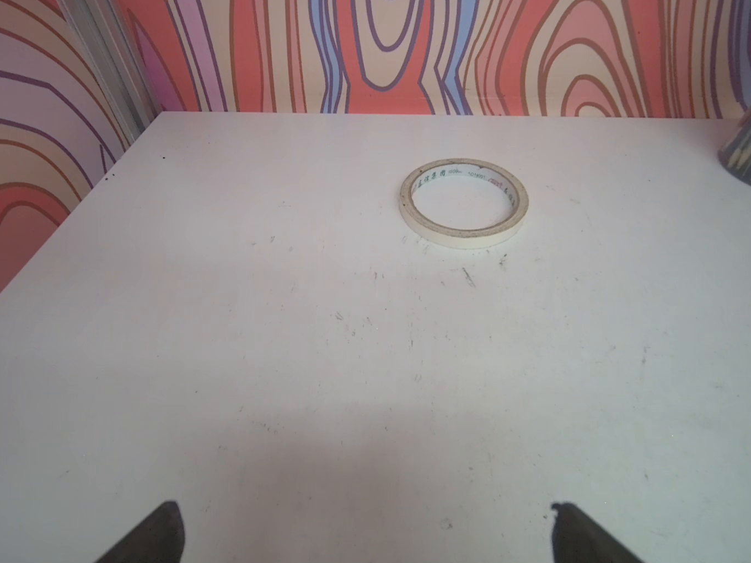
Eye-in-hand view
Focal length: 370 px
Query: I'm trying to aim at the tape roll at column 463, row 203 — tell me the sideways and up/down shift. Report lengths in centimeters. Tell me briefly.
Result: Shift 7.7 cm to the right and 3.2 cm up.
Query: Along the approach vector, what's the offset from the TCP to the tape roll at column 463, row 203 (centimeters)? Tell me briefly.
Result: It's 22.1 cm.
